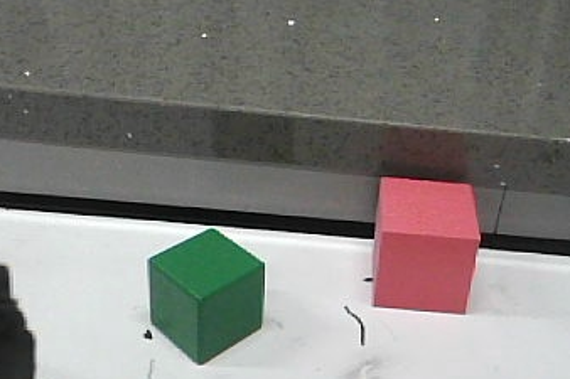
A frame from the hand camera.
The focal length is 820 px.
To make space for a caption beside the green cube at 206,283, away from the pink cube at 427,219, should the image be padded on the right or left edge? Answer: Left.
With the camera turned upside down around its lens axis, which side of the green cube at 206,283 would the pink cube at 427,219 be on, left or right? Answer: Left.
